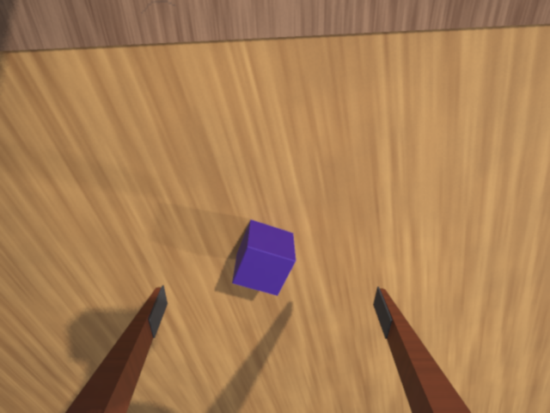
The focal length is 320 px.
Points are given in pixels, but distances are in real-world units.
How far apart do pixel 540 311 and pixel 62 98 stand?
1.040 feet

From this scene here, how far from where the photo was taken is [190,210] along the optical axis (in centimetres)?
17.7

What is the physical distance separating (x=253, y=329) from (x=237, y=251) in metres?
0.071

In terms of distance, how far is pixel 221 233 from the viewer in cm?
18.5

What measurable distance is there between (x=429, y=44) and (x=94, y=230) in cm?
19.7

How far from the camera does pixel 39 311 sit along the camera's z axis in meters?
0.216

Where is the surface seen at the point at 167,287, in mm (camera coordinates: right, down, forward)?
(-70, 53, 206)

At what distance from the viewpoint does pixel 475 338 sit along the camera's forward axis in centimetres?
23.2

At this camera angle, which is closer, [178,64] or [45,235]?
[178,64]

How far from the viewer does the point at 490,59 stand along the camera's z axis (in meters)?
0.141

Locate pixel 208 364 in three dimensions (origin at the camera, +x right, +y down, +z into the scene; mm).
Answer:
(-52, 122, 245)

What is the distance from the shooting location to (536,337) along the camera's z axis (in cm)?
23.2

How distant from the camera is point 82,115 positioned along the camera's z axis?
15.2cm

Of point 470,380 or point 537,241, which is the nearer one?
point 537,241

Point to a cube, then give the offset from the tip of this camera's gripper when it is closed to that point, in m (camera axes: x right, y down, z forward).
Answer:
[264,258], offset (-0.004, -0.011, 0.026)

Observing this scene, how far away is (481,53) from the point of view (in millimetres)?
139

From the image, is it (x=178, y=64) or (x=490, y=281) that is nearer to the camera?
(x=178, y=64)

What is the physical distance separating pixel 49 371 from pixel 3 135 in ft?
0.632
